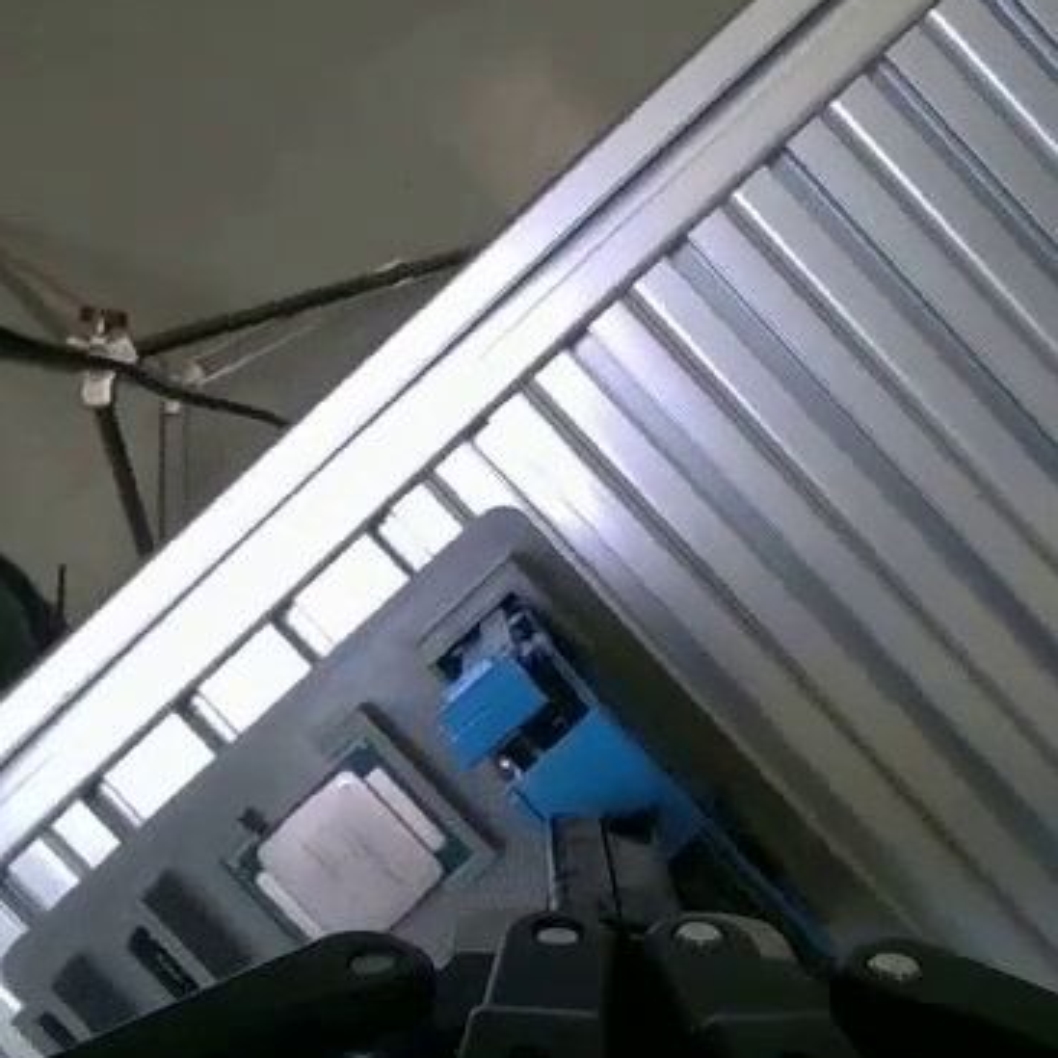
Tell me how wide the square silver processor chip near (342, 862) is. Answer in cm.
about 4.2 cm
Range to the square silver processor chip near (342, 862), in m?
about 0.317 m
